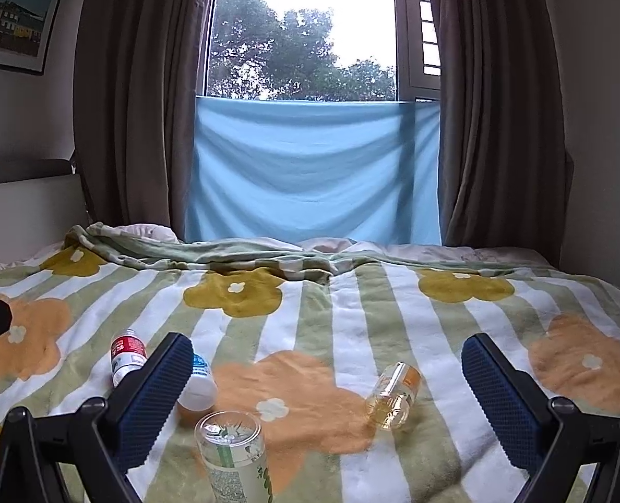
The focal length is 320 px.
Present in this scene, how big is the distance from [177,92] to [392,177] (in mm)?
937

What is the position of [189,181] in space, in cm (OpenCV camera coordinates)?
(-49.5, -28.4, 122.5)

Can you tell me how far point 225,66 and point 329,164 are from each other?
64.4 cm

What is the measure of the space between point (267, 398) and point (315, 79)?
4.049 feet

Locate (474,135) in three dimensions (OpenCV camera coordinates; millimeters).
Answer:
(601, -428, 1014)

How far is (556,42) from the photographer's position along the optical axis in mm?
831

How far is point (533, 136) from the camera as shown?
1.005m

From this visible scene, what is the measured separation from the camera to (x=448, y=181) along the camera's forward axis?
3.718 ft

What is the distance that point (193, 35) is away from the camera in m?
0.979

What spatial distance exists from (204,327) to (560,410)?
2.038 feet

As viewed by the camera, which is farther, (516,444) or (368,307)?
(368,307)

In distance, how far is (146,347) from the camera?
1.692 ft

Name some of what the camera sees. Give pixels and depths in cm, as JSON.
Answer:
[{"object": "cup", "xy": [235, 462], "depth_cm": 22.3}]

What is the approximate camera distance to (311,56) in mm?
1193

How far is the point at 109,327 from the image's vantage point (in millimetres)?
559

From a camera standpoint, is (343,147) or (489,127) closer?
(489,127)

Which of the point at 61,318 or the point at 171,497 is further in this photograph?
the point at 61,318

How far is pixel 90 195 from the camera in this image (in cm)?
111.1
